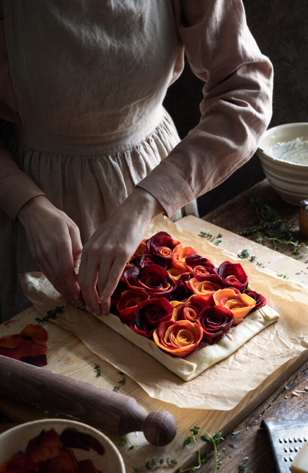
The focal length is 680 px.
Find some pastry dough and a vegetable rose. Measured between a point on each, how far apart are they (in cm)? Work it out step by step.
Pastry dough: pixel (201, 354), depth ≈ 91.8 cm
Vegetable rose: pixel (147, 315), depth ≈ 96.7 cm
Gap in the image plane ≈ 8.6 cm
Depth gap = 96.7 − 91.8 = 4.9 cm
Distance = √(gap in the image plane² + depth gap²) = √(8.6² + 4.9²) = 9.9 cm
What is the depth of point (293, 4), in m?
1.383
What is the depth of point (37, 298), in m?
1.038
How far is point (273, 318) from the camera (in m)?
0.971
